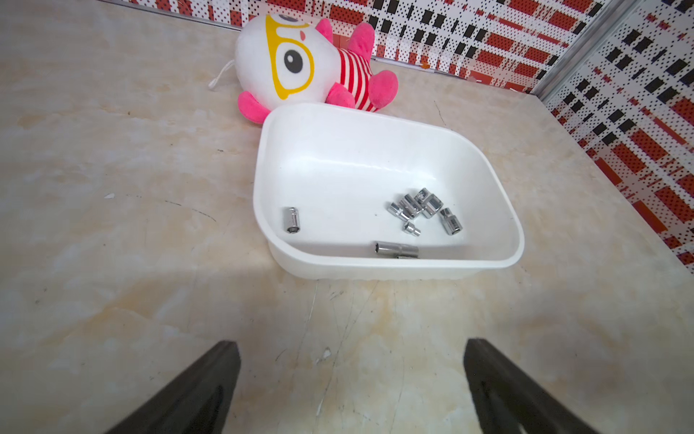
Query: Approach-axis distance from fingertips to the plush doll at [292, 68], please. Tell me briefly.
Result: Something like 24.1 cm.
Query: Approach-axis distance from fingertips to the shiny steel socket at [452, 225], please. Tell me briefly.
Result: Something like 18.7 cm.
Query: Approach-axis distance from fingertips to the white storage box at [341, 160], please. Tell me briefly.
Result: Something like 22.9 cm.
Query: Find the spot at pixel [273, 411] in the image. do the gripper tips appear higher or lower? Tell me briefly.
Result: In the image, the gripper tips appear higher than the spot at pixel [273, 411].
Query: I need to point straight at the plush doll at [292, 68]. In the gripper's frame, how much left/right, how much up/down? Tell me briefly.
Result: It's 6.2 cm left and 10.1 cm up.
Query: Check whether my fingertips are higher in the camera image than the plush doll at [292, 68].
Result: No.
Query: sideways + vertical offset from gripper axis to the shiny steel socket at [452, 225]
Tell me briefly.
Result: It's 11.9 cm right and 5.1 cm down.
